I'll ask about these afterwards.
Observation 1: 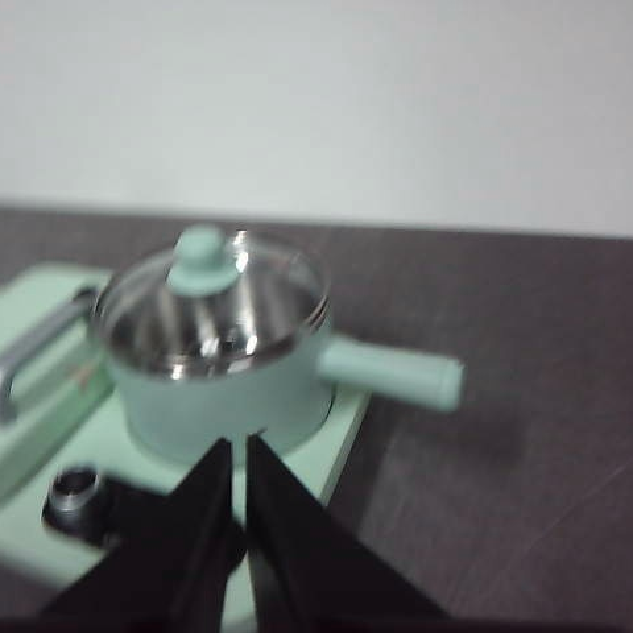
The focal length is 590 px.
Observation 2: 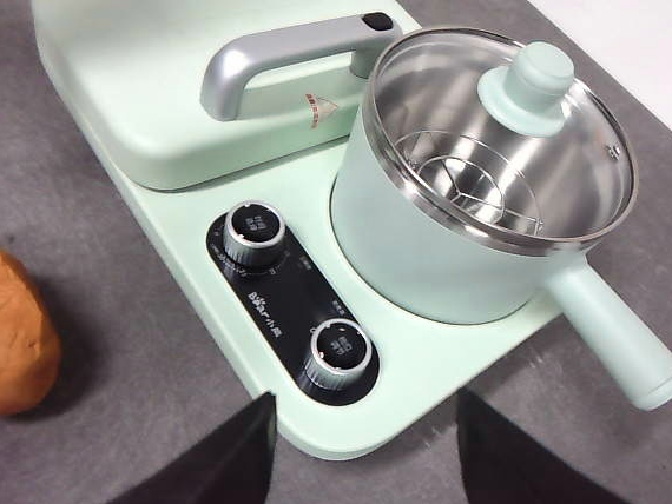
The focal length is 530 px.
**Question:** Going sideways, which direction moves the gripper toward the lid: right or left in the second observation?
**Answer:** Right

